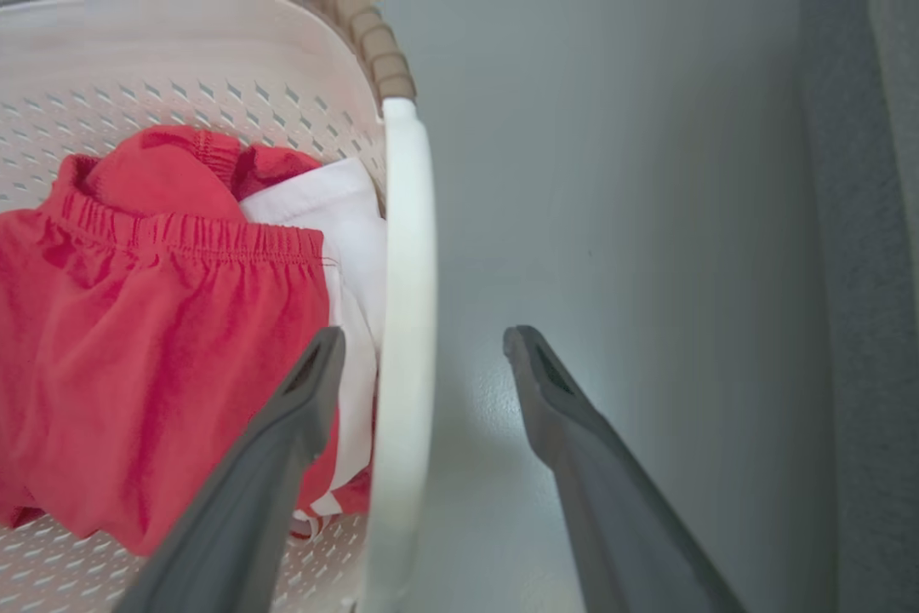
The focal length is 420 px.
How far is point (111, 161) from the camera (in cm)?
18.1
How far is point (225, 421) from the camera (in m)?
0.151
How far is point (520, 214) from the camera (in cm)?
23.3
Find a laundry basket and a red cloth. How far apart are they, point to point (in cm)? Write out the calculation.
Laundry basket: pixel (15, 86), depth ≈ 17.2 cm
Red cloth: pixel (144, 305), depth ≈ 15.8 cm
Gap across the image ≈ 11.9 cm
Depth gap = 17.2 - 15.8 = 1.4 cm
Straight-line distance = √(gap across the image² + depth gap²) = √(11.9² + 1.4²) = 12.0 cm
